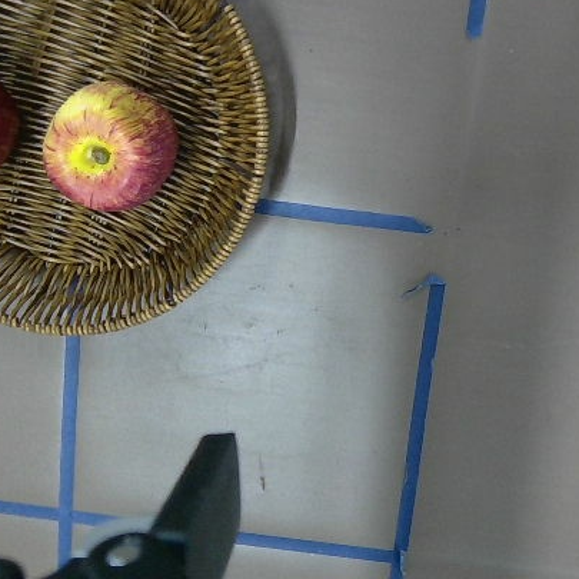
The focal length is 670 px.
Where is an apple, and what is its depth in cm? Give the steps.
Pixel: (109, 149)
Opposite edges: (82, 203), (139, 90)
Size in pixels = sqrt((139 - 82)^2 + (203 - 90)^2) = 127 px
Physical size ≈ 6.9 cm
Distance = focal length * physical size / size in pixels = 670 * 6.9 / 127 = 36.4 cm
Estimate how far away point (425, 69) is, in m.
0.411
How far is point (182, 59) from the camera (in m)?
0.408
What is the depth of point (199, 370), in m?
0.451
